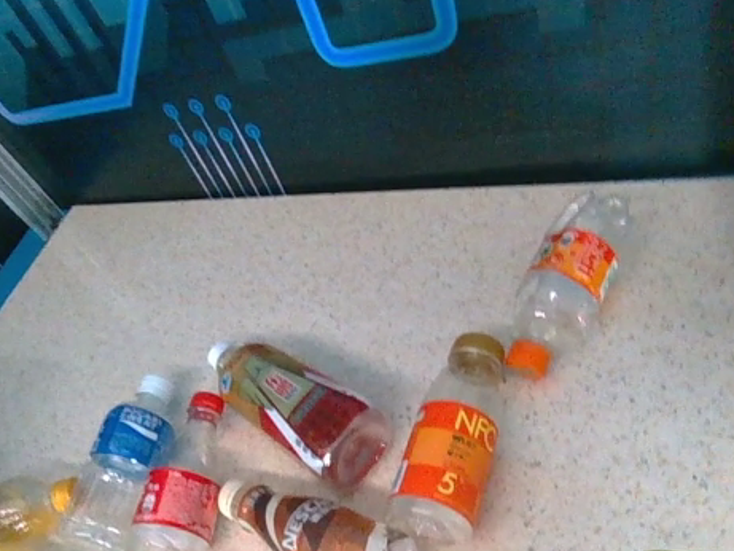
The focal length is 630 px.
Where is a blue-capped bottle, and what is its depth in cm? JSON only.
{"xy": [134, 440], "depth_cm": 53.3}
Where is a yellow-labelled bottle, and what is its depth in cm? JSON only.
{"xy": [18, 511], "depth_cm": 55.1}
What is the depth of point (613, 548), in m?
0.390
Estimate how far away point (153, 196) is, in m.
0.836
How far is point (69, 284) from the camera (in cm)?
80.1
